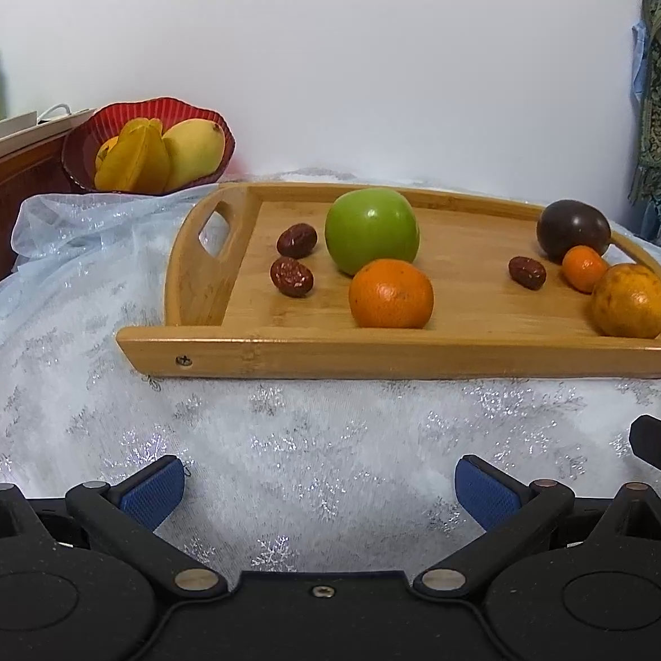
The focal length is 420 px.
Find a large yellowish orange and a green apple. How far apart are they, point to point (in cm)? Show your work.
Large yellowish orange: pixel (392, 294), depth ≈ 19.4 cm
Green apple: pixel (370, 225), depth ≈ 23.5 cm
Difference in the image plane ≈ 4.7 cm
Depth difference = 23.5 − 19.4 = 4.1 cm
Straight-line distance = √(difference in the image plane² + depth difference²) = √(4.7² + 4.1²) = 6.2 cm
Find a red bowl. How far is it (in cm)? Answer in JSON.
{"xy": [84, 141], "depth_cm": 42.2}
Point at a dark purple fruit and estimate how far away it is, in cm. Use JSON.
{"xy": [567, 222], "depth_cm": 27.6}
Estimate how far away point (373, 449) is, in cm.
17.1
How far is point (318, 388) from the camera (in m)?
0.19
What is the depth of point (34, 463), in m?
0.16
